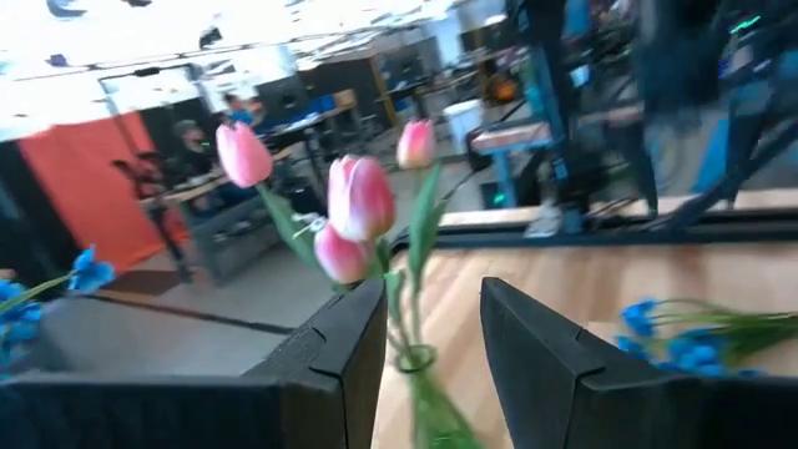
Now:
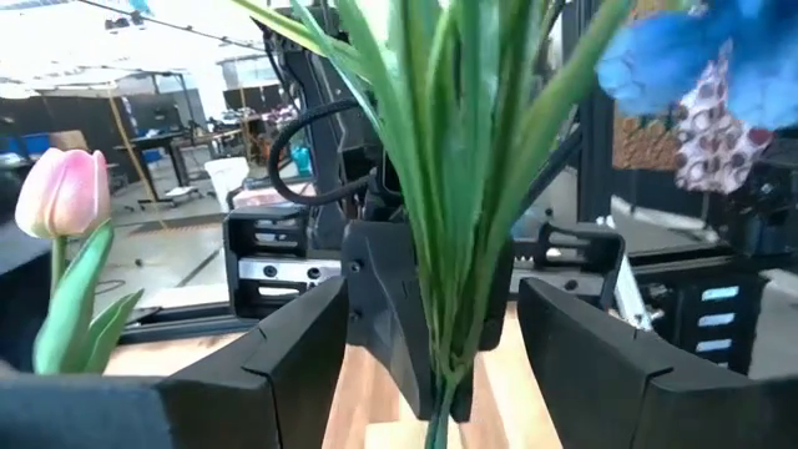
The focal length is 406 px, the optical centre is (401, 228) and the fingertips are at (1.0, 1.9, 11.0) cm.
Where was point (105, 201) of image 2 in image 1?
[435, 151]
